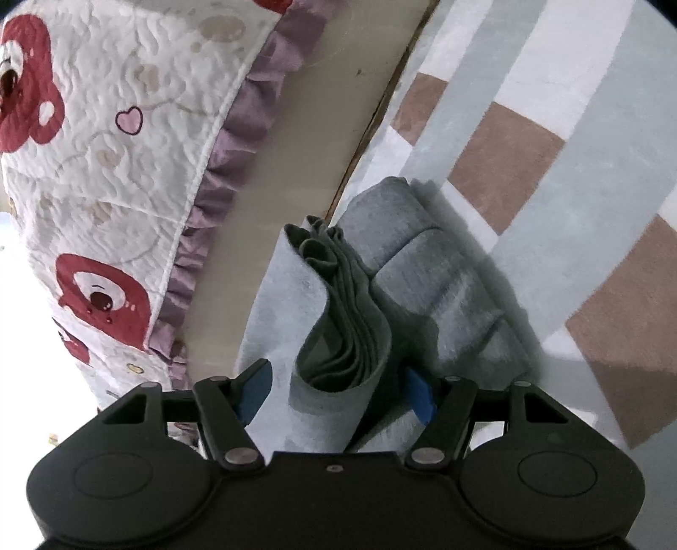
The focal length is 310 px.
**Please tell me the depth of the spot at pixel (x=132, y=246) as seen from the camera. Give it in centimetres. Just the number.**
38.3

**How far from the camera would you say the spot at pixel (x=187, y=543) is? Give it in centimetres. Just the number.**
3.3

**Measure the straight-line distance from the spot at pixel (x=244, y=260) to the spot at pixel (x=484, y=400). Give it in centimetres. Just the number.**
41.1

**Can you tell how far the spot at pixel (x=598, y=210) is from the camera? Give it in centimetres. Just the number.**
9.4

**which is nearer, the spot at pixel (x=484, y=400) or the spot at pixel (x=486, y=301)**
spot at pixel (x=484, y=400)

